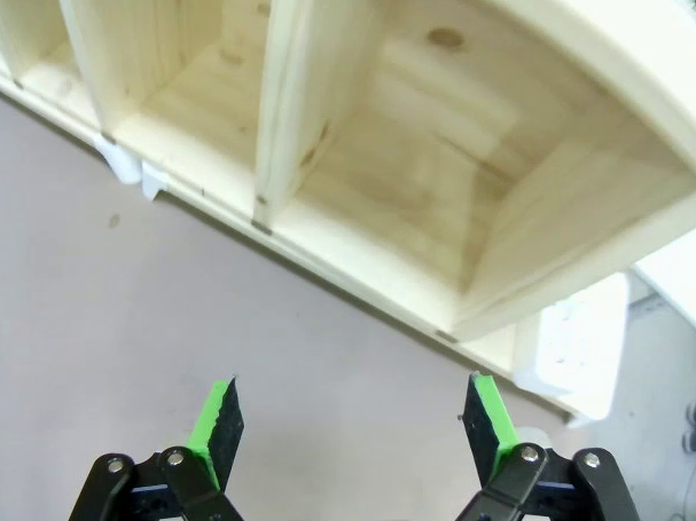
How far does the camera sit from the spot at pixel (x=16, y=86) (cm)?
It's 35.6 cm away.
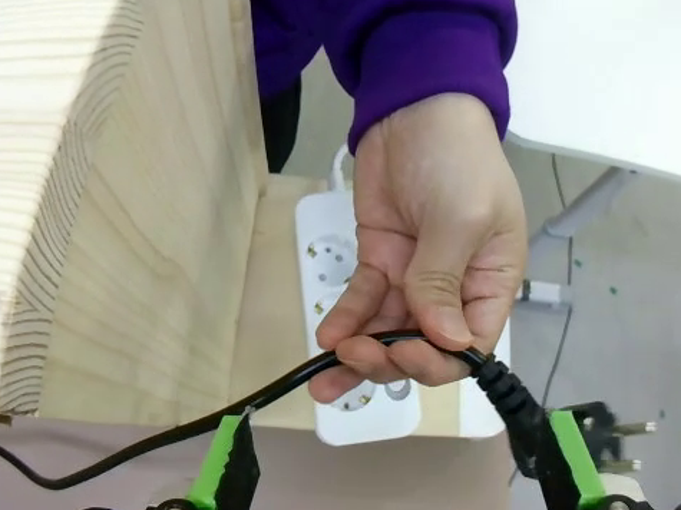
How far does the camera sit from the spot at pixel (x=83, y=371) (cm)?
It's 12.2 cm away.
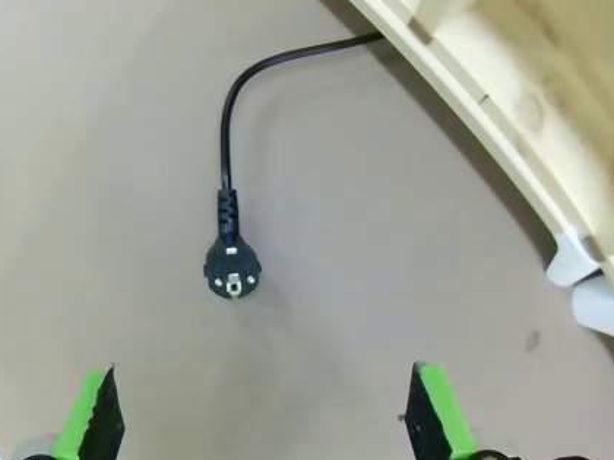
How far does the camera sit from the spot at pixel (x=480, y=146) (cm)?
It's 38.8 cm away.
